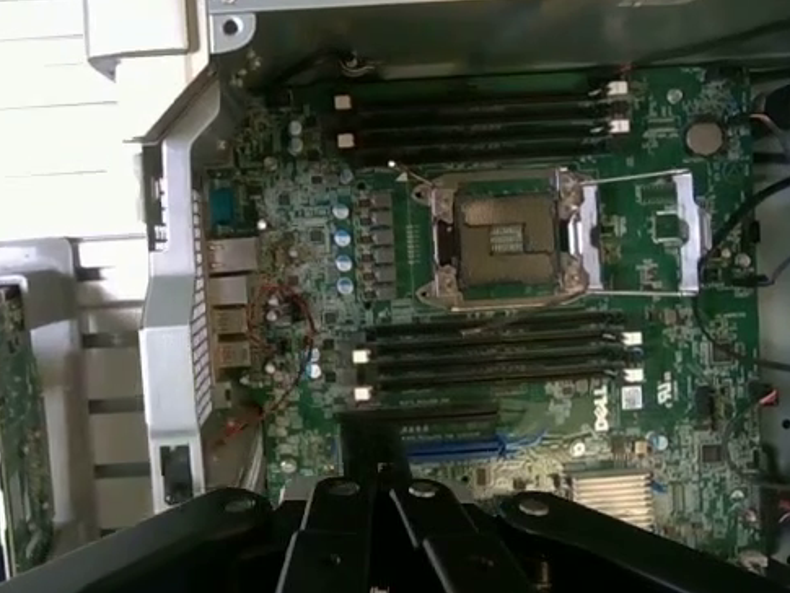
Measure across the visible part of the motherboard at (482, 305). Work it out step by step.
Actual span ≈ 23.9 cm
Opposite edges: (475, 79), (489, 501)
Span in pixels = √((489 − 475)² + (501 − 79)²) = 422 px
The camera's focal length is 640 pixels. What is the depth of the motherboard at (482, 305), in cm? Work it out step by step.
Distance = focal length × actual span ÷ span in pixels = 640 × 23.9 ÷ 422 = 36.2 cm
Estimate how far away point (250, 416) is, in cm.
34.1
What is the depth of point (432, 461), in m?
0.363
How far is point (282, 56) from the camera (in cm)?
28.6
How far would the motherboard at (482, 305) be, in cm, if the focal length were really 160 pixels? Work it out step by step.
Distance = focal length × actual span ÷ span in pixels = 160 × 23.9 ÷ 422 = 9.1 cm
